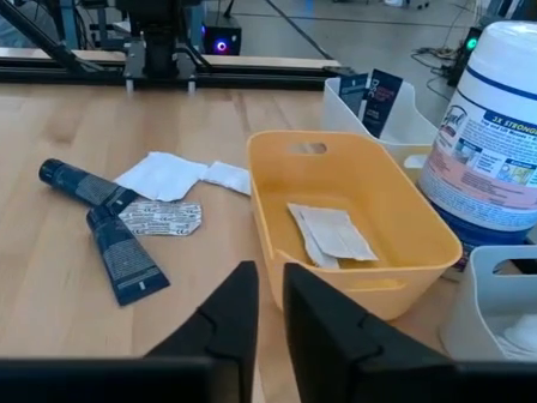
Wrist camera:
Gripper needs to go left or right to reach the yellow tray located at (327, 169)? Reply in plain English. Answer: Relative to the gripper, the yellow tray is on the right.
How far ahead of the fingertips, along the approach axis, is the yellow tray, in mm? Reply in plain English. Answer: Along the tool axis, the yellow tray sits beyond the tool tip by 334 millimetres.
